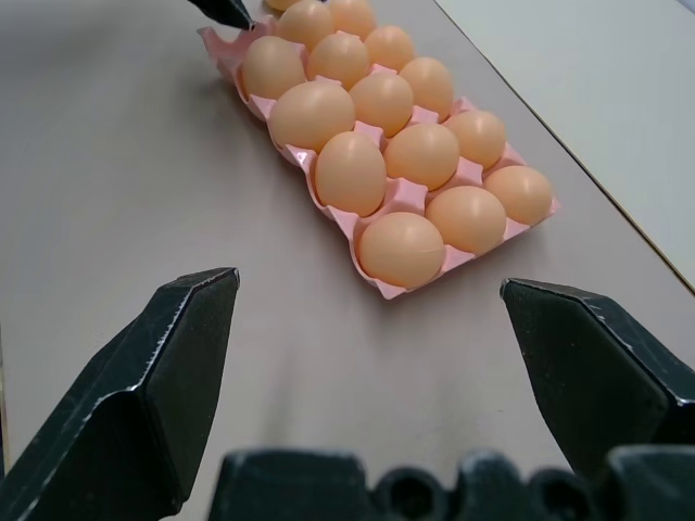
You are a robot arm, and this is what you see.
The real-world distance between the point at [451, 396] and the eggs at [382, 100] is approximately 16.8 centimeters.
In this image, the depth of the eggs at [382, 100] is roughly 25.1 centimeters.
The point at [304, 323] sits 21.3 centimeters from the camera.
Of the pair the point at [582, 299] and the point at [419, 98], the one farther out is the point at [419, 98].
When the point at [418, 377] and the point at [478, 75] are compared by camera distance, the farther is the point at [478, 75].
